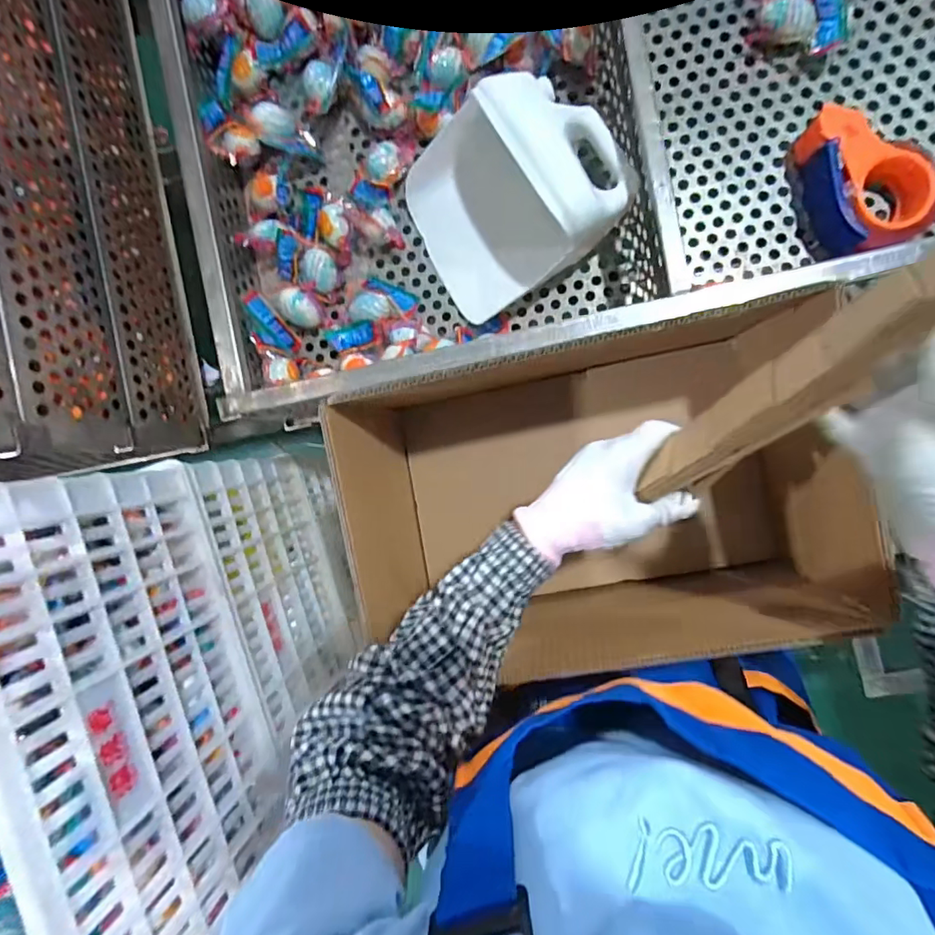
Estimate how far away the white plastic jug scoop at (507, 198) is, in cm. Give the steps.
Edge pixels: (421, 240), (605, 122)
Physical size ≈ 25.0 cm
Size in the image = √((605 - 421)² + (240 - 122)²) = 219 px
Focal length ≈ 530 px
Depth = focal length · physical size / size in the image = 530 · 25.0 / 219 = 60.5 cm
